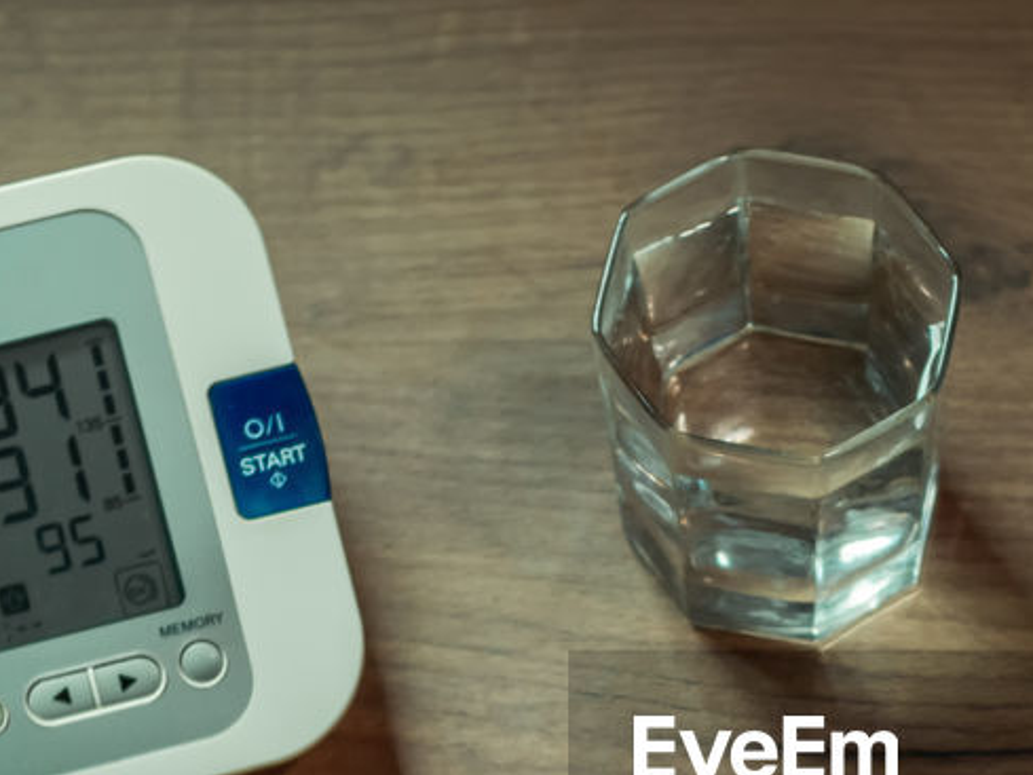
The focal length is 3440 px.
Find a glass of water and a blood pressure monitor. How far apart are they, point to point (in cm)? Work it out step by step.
Glass of water: at (774, 387), depth ≈ 74.9 cm
Blood pressure monitor: at (45, 499), depth ≈ 71.3 cm
Offset in the image plane ≈ 15.2 cm
Depth offset = 74.9 - 71.3 = 3.6 cm
Total distance = √(offset in the image plane² + depth offset²) = √(15.2² + 3.6²) = 15.6 cm
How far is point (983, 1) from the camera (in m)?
0.77
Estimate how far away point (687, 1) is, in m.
0.77
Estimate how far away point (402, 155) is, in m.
0.76
